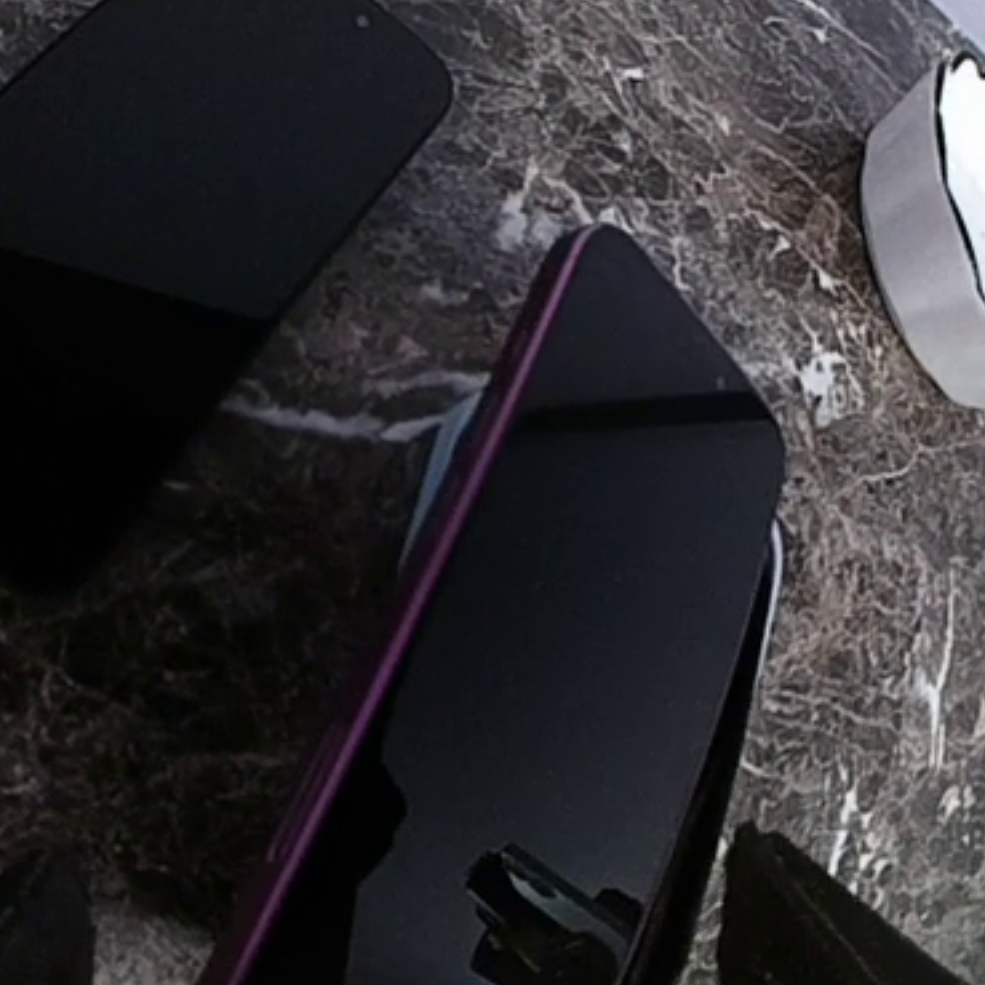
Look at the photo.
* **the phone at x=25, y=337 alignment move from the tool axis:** 6.6 cm to the left; 3.8 cm up
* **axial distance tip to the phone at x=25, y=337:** 8.1 cm
